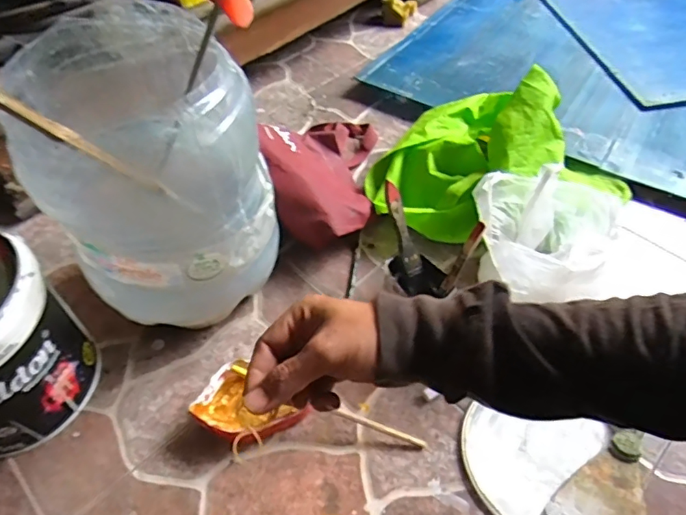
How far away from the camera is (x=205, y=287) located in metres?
0.58

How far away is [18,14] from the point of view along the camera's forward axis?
704mm

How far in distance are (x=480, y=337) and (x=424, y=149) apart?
500mm

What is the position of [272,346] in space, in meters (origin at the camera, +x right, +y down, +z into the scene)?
(-0.048, 0.061, 0.351)

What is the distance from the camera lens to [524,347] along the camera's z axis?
319mm

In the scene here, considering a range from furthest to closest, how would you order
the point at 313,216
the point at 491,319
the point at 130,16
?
the point at 313,216 > the point at 130,16 > the point at 491,319

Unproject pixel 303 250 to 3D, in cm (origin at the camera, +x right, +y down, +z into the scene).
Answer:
(-5.8, -1.1, 74.9)

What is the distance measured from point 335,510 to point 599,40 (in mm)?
1142

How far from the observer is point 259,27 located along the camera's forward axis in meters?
0.97

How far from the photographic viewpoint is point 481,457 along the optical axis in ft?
1.80

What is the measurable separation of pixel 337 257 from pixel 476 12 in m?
0.85

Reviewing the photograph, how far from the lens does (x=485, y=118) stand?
867 millimetres

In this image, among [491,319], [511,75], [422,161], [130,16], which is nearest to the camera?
[491,319]

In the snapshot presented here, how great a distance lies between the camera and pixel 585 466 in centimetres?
54.7

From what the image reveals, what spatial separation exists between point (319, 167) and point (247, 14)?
446mm

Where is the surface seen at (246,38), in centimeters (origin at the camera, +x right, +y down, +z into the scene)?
(-18.2, -41.4, 96.8)

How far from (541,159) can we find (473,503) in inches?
17.78

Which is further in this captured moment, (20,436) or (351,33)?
(351,33)

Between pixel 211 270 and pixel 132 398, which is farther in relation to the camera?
pixel 132 398

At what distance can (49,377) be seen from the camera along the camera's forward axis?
554 millimetres

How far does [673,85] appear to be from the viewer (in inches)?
40.41

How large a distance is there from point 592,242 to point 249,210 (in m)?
0.38

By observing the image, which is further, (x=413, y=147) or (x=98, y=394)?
(x=413, y=147)
